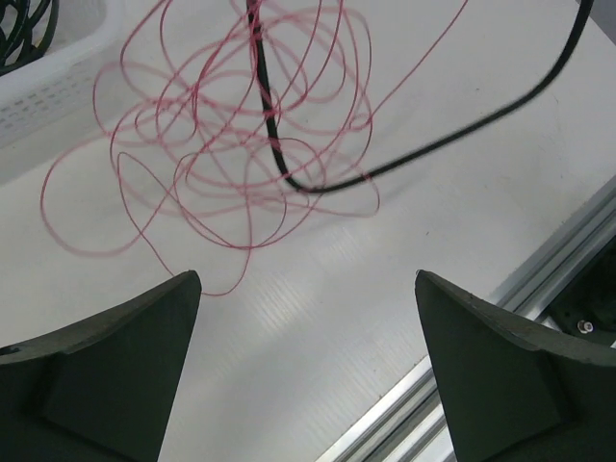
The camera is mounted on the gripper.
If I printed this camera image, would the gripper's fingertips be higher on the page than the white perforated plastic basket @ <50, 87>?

No.

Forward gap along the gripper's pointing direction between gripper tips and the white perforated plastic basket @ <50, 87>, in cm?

The forward offset of the white perforated plastic basket @ <50, 87> from the gripper's fingertips along the gripper's axis is 18.5 centimetres.

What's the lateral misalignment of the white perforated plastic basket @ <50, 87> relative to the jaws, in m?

The sideways correction needed to align the end effector with the white perforated plastic basket @ <50, 87> is 0.195 metres left.

